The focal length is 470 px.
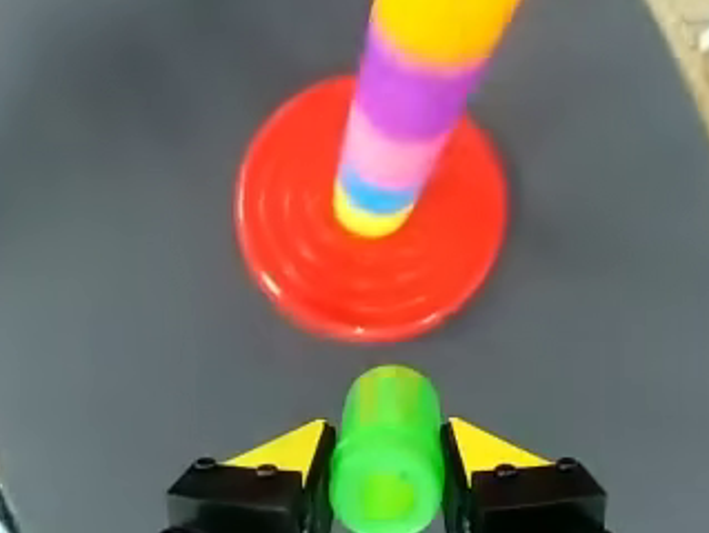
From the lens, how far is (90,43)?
0.318 meters

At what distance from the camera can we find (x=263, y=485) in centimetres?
8.3

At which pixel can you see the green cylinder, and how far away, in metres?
[385, 483], 0.095 metres

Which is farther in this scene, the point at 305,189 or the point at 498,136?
the point at 498,136

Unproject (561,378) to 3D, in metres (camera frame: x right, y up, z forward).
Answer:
(0.143, -0.080, 0.301)

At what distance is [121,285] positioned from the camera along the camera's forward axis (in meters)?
0.300

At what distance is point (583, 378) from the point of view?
0.302 m

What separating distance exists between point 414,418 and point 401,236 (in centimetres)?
18.9

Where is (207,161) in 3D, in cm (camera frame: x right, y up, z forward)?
(-10.3, 7.2, 31.0)

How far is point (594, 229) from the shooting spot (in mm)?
313

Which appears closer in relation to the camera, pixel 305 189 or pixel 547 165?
pixel 305 189

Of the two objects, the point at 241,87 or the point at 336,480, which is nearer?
the point at 336,480

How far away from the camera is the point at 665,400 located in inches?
11.84

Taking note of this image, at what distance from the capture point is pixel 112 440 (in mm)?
288

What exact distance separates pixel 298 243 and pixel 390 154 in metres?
0.118

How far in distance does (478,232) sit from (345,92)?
0.417 feet

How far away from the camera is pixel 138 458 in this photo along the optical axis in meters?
0.288

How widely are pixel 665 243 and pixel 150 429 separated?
41.0cm
